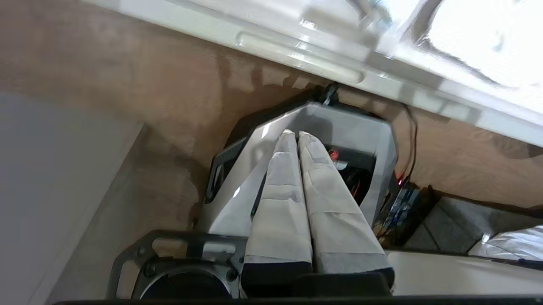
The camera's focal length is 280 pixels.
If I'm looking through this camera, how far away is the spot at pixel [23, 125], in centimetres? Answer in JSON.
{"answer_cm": 67.7}
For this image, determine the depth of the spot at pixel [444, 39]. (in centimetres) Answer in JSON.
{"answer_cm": 44.4}
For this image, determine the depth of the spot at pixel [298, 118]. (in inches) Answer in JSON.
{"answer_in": 26.6}
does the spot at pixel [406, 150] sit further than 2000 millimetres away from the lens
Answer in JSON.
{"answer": false}
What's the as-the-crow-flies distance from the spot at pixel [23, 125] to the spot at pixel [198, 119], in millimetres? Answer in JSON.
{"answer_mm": 446}
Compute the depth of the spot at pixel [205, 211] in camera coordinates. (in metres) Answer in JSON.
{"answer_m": 0.823}
